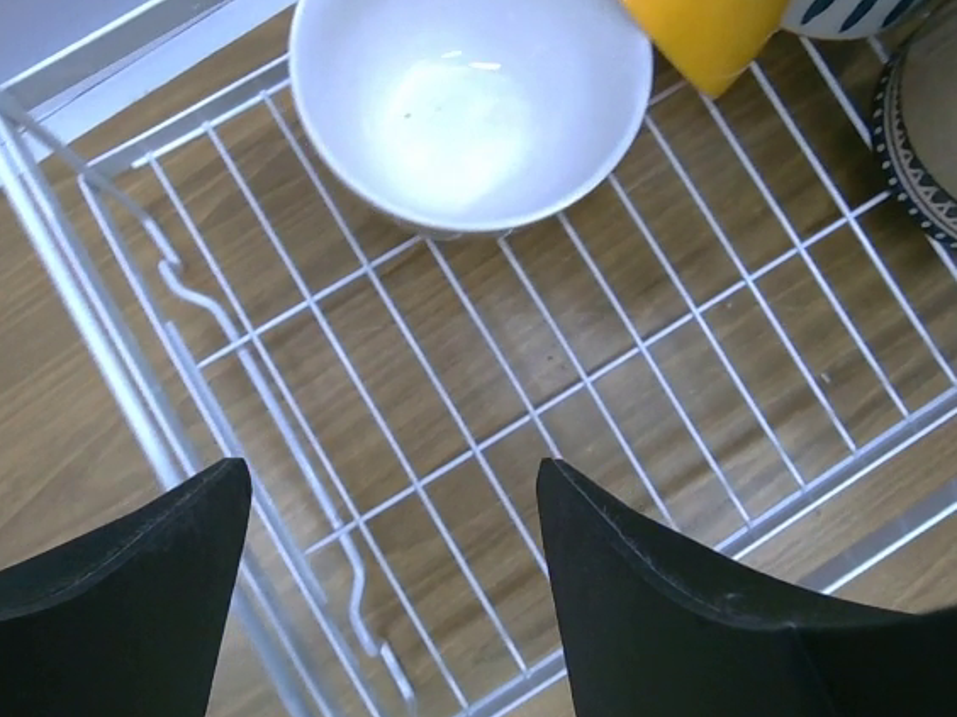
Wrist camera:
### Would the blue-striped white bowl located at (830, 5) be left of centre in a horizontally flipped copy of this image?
Yes.

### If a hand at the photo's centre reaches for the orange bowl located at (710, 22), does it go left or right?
Right.

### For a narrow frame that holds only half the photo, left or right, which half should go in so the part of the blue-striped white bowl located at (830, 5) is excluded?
Left.

